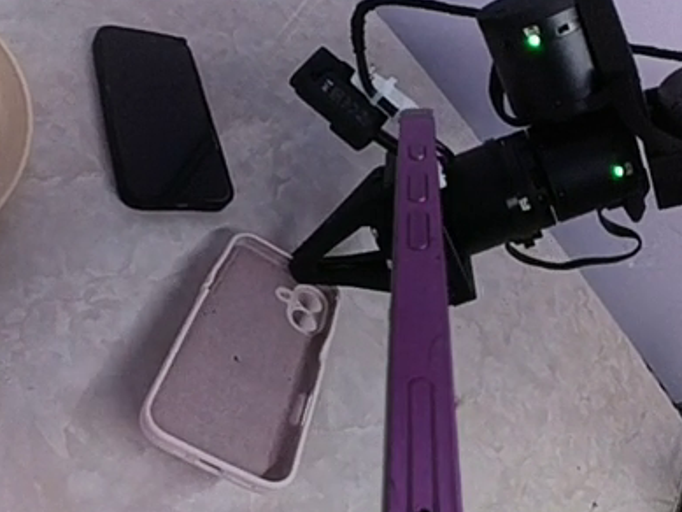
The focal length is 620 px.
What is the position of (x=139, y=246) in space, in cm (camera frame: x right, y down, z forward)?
(-11.3, -0.5, 33.6)

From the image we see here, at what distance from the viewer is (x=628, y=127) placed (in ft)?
0.94

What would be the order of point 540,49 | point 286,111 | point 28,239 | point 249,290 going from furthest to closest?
point 286,111
point 249,290
point 28,239
point 540,49

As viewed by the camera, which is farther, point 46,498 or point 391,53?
point 391,53

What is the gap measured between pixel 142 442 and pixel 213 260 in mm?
123

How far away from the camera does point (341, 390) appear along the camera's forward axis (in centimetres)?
36.5

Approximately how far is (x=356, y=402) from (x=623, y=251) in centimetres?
45.2

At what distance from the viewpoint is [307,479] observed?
0.32 meters

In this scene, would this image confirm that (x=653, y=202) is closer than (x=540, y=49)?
No

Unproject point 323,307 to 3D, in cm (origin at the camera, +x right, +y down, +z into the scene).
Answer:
(-1.1, 3.1, 37.7)

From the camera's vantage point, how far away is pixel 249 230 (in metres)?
0.39

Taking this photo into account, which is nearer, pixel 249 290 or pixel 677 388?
pixel 249 290

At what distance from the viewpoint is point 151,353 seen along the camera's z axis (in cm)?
30.6

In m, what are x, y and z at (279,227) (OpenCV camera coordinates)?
(-0.041, -0.019, 0.410)

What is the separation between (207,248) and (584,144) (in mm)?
221

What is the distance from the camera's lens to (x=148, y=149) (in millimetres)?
364

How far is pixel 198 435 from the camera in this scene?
0.951 ft

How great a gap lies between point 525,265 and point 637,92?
12.65 inches

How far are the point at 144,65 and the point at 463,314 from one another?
30.0cm

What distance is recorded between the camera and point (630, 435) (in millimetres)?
525

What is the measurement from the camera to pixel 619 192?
11.95 inches

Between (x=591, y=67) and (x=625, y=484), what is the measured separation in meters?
0.38

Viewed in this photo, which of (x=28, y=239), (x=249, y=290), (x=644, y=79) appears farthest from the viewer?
(x=644, y=79)
